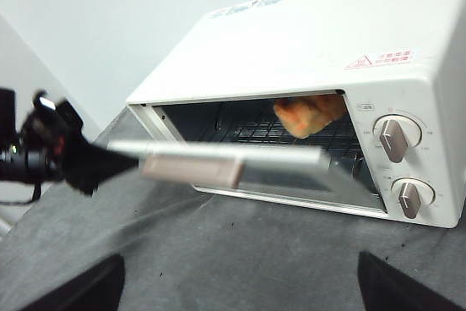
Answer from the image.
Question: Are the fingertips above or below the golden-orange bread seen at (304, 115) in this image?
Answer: below

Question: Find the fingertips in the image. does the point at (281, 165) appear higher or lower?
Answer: higher

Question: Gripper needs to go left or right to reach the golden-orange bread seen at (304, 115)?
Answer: right

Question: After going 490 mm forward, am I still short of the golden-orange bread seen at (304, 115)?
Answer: no

